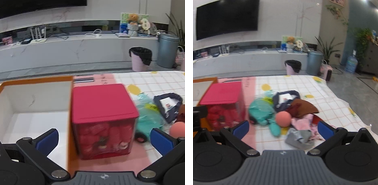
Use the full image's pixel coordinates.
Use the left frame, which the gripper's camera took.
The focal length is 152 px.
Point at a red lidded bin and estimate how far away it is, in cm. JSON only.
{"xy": [104, 120], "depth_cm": 25.6}
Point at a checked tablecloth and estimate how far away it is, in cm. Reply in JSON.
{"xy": [174, 84], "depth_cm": 58.7}
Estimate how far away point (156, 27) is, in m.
1.87
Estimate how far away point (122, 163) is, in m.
0.31
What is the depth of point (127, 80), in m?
0.59
